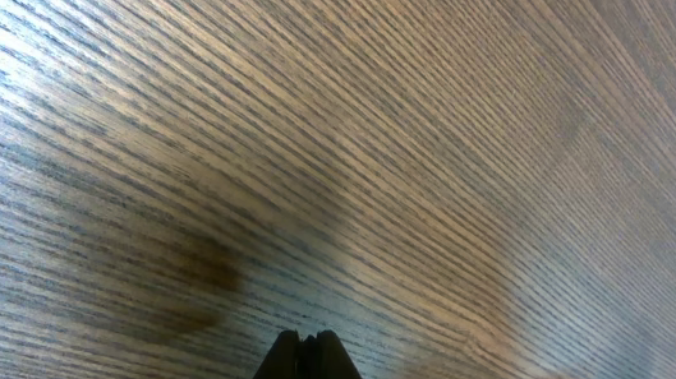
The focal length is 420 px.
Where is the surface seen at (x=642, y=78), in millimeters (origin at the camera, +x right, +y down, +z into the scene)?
(123, -45, 177)

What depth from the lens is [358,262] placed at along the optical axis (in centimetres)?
12.1

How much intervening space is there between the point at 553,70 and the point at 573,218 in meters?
0.059

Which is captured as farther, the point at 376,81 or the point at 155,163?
the point at 376,81

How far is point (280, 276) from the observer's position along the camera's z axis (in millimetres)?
109

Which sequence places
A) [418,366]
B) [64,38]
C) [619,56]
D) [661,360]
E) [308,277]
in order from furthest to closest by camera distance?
[661,360] → [619,56] → [418,366] → [308,277] → [64,38]

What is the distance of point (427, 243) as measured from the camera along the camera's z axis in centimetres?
13.3

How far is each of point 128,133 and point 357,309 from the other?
0.259 ft

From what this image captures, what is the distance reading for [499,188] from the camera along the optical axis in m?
0.145

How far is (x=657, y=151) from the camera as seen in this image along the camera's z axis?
0.192 m

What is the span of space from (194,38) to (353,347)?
96 mm

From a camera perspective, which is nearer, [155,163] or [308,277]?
[155,163]

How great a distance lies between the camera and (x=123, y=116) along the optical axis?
86mm

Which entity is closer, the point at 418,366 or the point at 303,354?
the point at 303,354

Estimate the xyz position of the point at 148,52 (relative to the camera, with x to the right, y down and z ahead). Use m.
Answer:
(-0.040, -0.029, 0.086)

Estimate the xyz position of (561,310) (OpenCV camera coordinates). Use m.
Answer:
(0.093, 0.051, 0.176)

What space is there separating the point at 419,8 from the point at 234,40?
54 mm

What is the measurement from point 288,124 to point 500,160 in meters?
0.078

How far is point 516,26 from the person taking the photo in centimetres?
13.7

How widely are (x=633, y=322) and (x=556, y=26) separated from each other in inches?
5.99

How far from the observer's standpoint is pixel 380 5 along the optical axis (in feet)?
0.368

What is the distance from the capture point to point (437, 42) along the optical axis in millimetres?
123

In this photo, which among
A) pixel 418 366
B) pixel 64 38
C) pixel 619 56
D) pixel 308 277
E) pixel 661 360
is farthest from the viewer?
pixel 661 360
